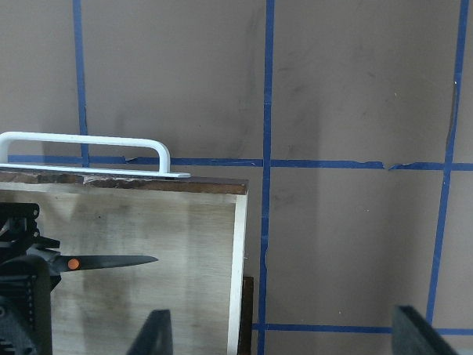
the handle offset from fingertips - left: 24.4 centimetres, then up: 8.3 centimetres, then forward: 19.1 centimetres
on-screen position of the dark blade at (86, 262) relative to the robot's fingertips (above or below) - above
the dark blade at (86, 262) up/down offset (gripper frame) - down: 3.6 centimetres
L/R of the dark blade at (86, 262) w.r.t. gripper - left
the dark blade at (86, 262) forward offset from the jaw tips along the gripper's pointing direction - 18.8 centimetres
